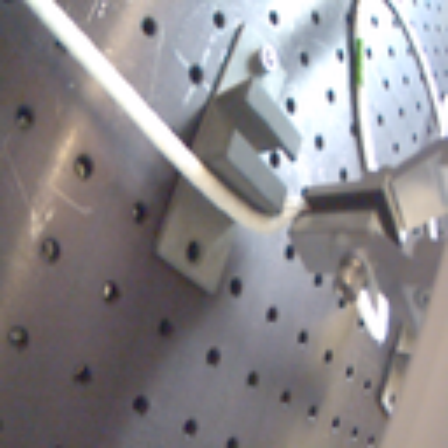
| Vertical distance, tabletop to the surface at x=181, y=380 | 0.0cm |
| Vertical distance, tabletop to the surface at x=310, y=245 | 3.9cm |
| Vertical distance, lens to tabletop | 12.3cm |
